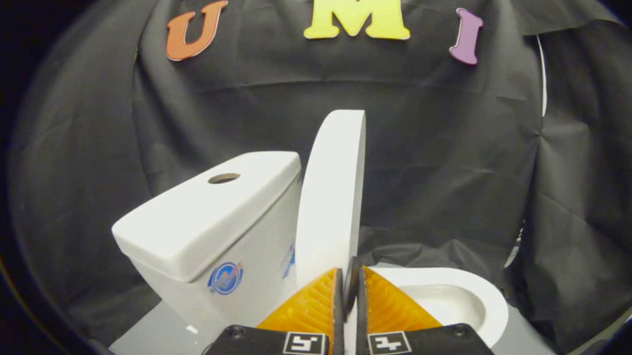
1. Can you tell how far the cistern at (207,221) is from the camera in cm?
17.7 cm
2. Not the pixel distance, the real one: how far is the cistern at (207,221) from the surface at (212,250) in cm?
2.9 cm
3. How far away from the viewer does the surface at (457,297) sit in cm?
40.1 cm
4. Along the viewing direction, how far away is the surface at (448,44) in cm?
62.8 cm
